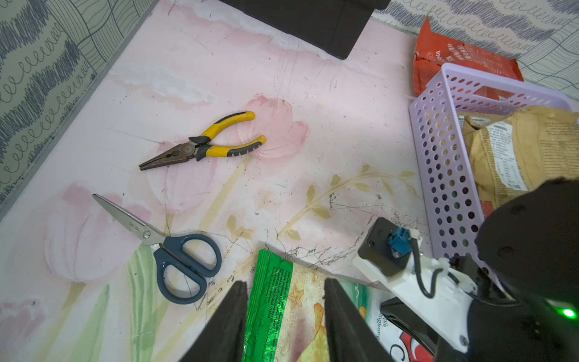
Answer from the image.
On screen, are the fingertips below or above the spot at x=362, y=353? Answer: above
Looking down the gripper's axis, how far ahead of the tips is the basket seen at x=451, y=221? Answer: 15.2 cm
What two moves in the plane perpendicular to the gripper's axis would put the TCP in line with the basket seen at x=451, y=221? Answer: right by 21.8 cm, down by 8.4 cm
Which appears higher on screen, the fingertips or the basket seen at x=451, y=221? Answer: the basket seen at x=451, y=221
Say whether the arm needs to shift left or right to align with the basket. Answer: right
